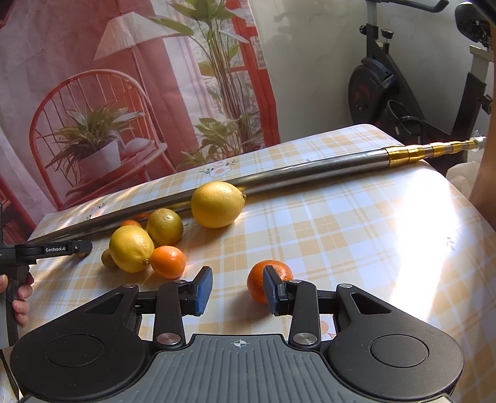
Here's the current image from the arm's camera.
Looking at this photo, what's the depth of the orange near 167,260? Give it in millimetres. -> 231 millimetres.
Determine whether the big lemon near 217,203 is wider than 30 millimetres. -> Yes.
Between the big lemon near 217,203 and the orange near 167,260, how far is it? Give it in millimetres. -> 83 millimetres.
